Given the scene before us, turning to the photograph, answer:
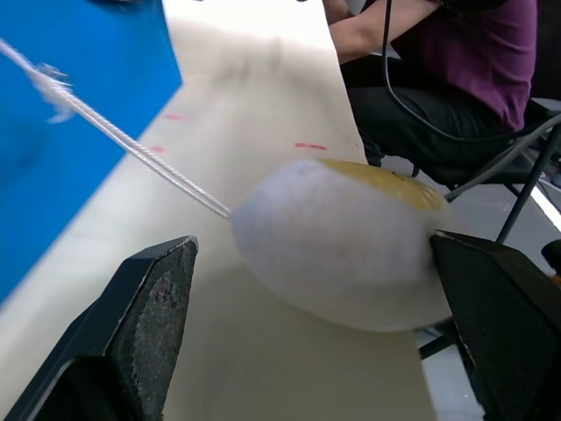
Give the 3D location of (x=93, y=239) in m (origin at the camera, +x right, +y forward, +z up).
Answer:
(-0.075, 0.136, -0.012)

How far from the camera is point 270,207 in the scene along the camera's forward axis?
94 mm

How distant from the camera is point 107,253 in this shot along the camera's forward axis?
5.19 inches

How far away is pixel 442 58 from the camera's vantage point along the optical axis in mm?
859

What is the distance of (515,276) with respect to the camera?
0.068 meters

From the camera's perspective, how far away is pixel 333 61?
1.149 ft

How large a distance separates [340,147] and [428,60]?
81.1cm

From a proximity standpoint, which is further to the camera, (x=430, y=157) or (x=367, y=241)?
(x=430, y=157)

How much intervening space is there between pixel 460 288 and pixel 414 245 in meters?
0.015

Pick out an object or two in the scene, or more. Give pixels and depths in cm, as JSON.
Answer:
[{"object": "toy", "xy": [337, 254], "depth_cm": 8.6}]

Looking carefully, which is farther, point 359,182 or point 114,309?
point 359,182

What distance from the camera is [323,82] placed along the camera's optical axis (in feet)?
1.003

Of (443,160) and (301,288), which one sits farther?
(443,160)

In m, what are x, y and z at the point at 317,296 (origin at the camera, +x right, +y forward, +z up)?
(0.010, 0.097, -0.024)

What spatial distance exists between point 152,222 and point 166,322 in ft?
0.263

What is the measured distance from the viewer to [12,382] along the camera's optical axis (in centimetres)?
9.5

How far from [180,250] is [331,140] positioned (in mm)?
167

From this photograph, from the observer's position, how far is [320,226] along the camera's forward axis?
0.282 feet
